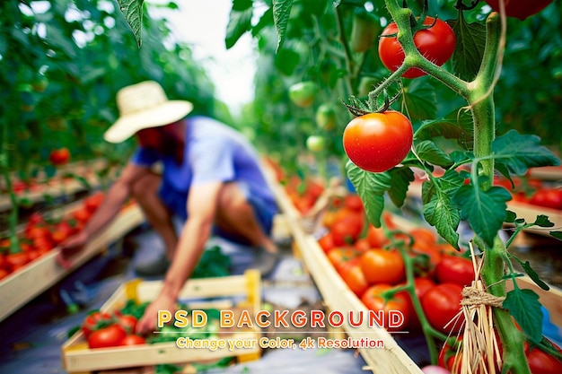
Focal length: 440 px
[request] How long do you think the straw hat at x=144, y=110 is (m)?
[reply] about 0.365 meters
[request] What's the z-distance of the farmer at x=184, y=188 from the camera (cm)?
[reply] about 198.0 centimeters
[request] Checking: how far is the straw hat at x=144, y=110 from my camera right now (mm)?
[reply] about 1768 millimeters
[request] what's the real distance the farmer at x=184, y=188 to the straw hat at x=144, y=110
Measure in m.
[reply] about 0.394 meters
